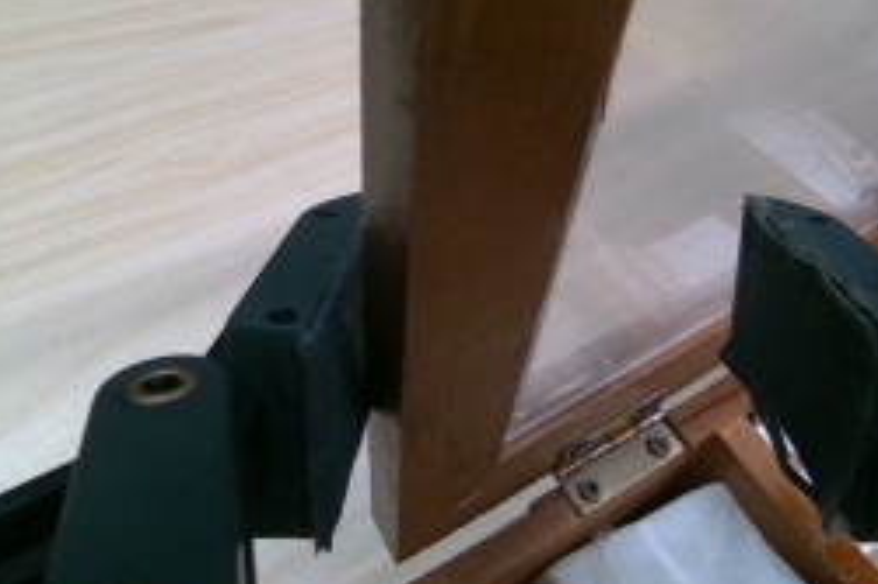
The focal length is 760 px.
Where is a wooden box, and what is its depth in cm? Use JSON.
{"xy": [480, 145], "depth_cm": 5.9}
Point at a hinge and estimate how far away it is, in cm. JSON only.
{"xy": [620, 452], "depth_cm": 13.5}
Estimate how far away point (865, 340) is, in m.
0.073
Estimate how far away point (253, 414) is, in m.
0.071
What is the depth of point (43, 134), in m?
0.229
